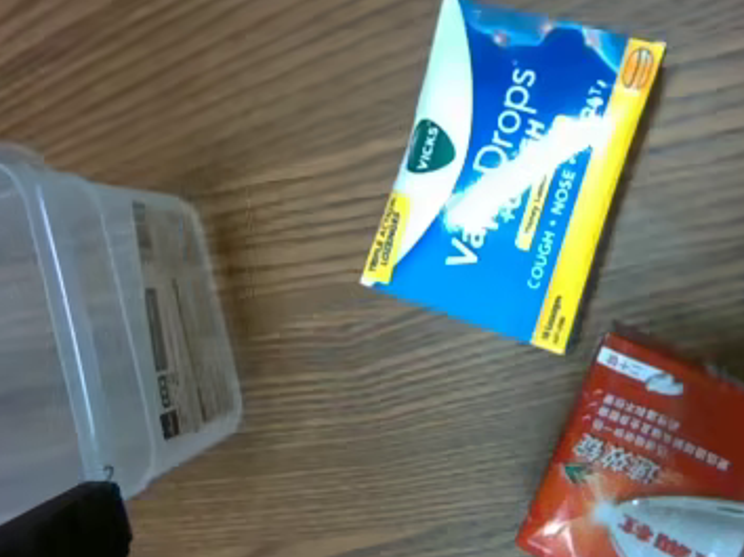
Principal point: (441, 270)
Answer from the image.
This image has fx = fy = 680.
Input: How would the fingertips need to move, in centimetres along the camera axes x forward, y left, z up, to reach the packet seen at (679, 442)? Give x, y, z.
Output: (13.5, -8.1, -2.3)
